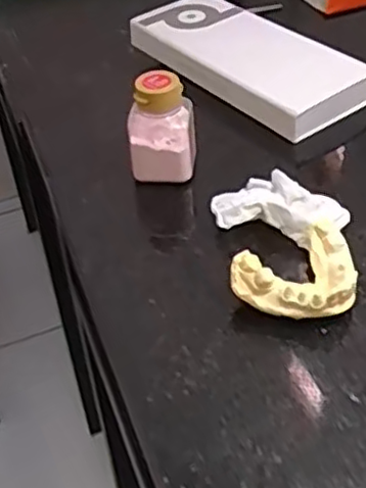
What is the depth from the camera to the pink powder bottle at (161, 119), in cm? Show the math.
Edge pixels: (161, 69), (161, 183)
Physical size across the line of sight ≈ 7.8 cm
Size in pixels = 183 − 69 = 114 px
Focal length ≈ 690 px
Depth = focal length × physical size ÷ size in pixels = 690 × 7.8 ÷ 114 = 47.2 cm
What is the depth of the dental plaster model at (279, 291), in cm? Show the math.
Edge pixels: (230, 272), (357, 272)
Physical size across the line of sight ≈ 7.1 cm
Size in pixels = 357 − 230 = 127 px
Depth = focal length × physical size ÷ size in pixels = 690 × 7.1 ÷ 127 = 38.6 cm
